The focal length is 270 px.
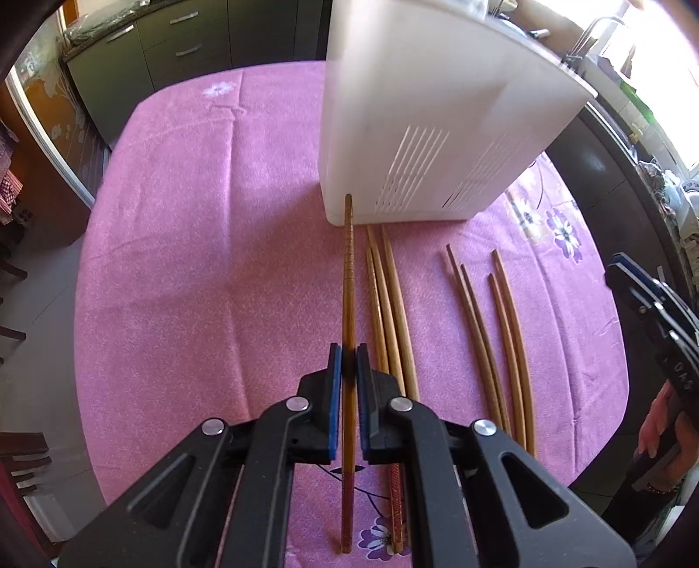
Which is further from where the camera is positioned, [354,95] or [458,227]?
[458,227]

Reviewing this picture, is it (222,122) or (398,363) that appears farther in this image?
(222,122)

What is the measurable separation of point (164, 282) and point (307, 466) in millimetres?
156

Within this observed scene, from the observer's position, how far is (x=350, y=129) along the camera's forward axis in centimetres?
10.5

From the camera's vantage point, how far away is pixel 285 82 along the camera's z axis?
0.829ft

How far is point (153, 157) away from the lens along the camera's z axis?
192 millimetres

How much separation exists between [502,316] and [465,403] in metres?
0.075

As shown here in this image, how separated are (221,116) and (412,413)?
302 mm

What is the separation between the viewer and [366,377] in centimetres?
9.4

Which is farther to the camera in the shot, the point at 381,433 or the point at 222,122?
the point at 222,122

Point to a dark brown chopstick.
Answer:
(348,280)

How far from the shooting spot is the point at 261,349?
15.6 cm

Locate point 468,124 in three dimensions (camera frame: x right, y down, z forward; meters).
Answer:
(0.059, -0.079, 0.103)

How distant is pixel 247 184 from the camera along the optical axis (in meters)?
0.194

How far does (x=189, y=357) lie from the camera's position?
0.147m

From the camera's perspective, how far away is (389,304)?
0.176m

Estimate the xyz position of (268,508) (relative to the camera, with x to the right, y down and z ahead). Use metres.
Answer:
(-0.016, 0.045, 0.039)

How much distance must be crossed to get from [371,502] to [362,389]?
11.3 cm
